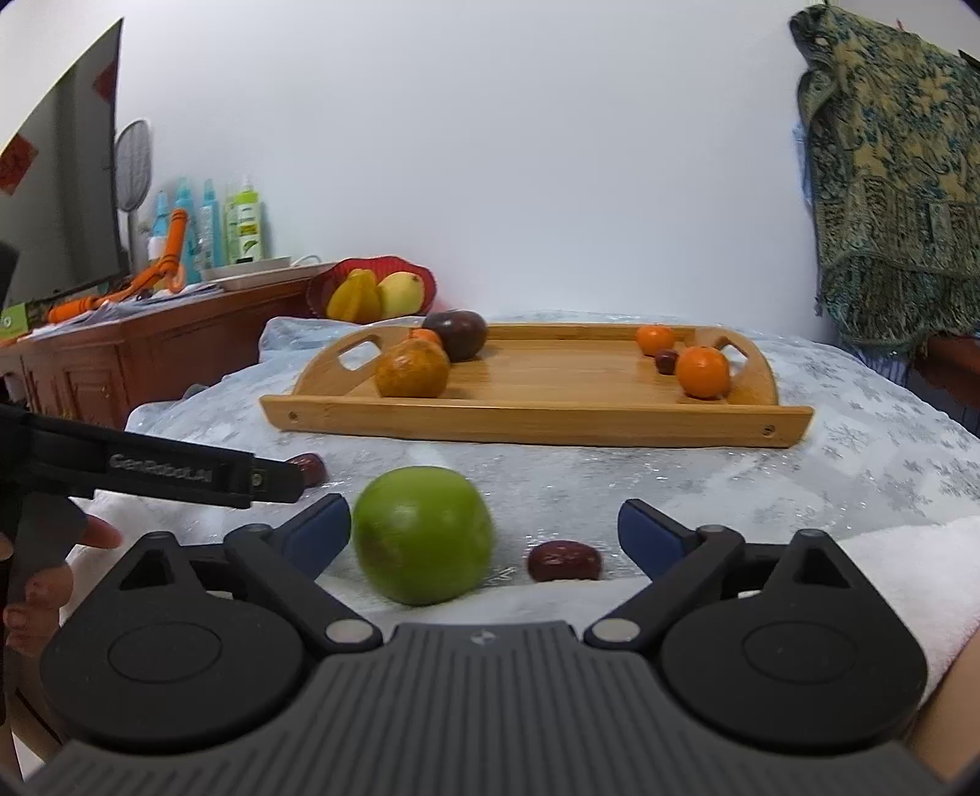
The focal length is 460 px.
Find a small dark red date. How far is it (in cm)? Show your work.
Location: (552, 559)
Edge pixels: (526, 562), (601, 559)
Size in pixels = √((601 − 526)² + (562 − 559)²) = 75 px
Actual size ≈ 3.0 cm
Depth = focal length × actual size / size in pixels = 460 × 3.0 / 75 = 18.4 cm
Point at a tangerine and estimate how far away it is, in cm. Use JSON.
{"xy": [702, 371], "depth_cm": 29.9}
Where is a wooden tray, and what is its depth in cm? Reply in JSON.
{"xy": [539, 382], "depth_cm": 36.6}
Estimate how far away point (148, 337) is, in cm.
43.6
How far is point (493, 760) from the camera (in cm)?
3.5
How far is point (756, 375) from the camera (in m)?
0.284
